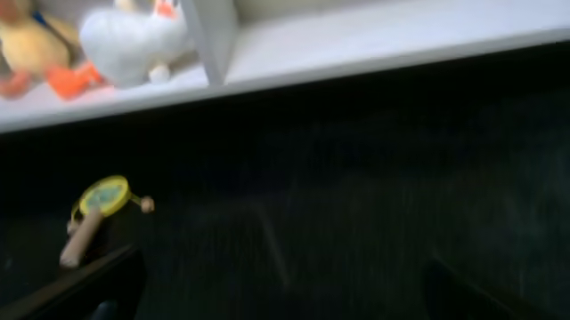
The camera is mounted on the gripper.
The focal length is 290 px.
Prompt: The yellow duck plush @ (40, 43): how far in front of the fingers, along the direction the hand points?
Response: roughly 0.29 meters

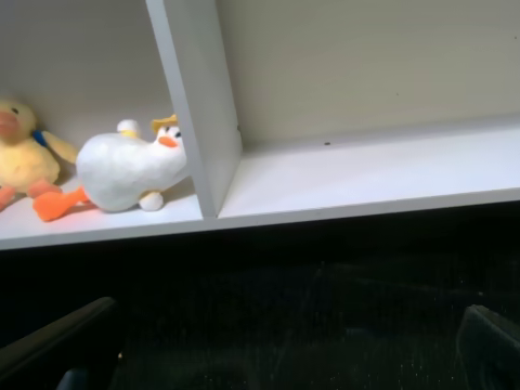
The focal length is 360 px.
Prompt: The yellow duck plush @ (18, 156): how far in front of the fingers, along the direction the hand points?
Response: roughly 0.29 meters

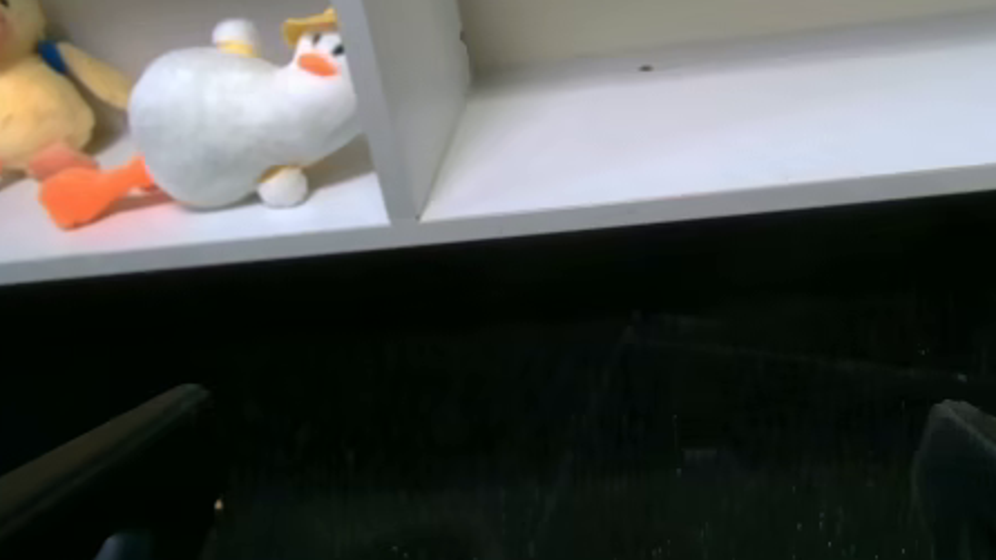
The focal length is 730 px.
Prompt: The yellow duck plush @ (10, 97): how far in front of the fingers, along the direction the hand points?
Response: roughly 0.29 meters

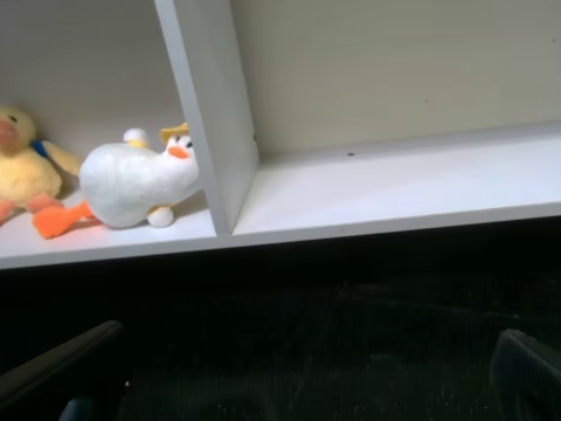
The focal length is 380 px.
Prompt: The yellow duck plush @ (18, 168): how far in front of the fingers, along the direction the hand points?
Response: roughly 0.29 meters

